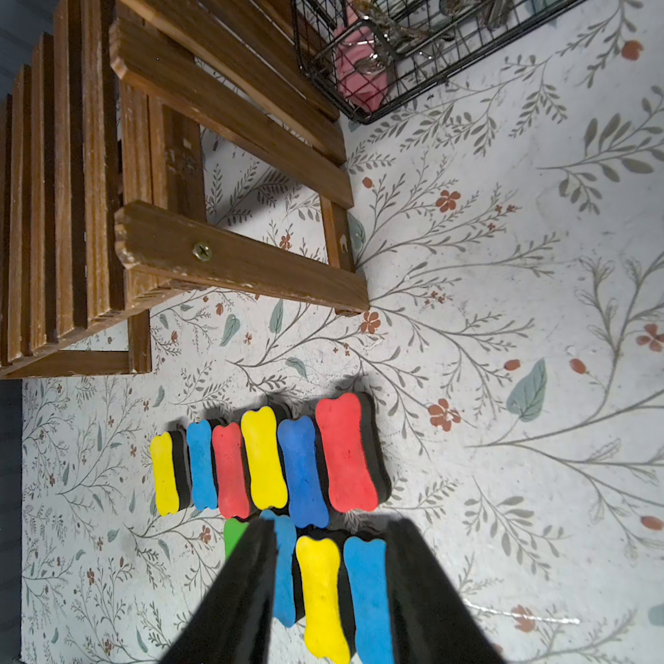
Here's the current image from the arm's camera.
Which way, and how far, should the hand shift sideways to be centered on the blue eraser at (296, 434) in centimetres? Tell me briefly.
=> Probably 2.8 centimetres left.
gripper pushed 40 centimetres where it points... still short of the yellow eraser at (259, 420)? Return a boolean.
=> False
Distance from the jaw tips to the blue eraser at (296, 434) along the approach axis in centimetres? Tell me briefly.
=> Estimated 14.8 centimetres.
Where's the yellow eraser at (259, 420) relative to the claw, left or right? Tell me briefly.
=> Left.
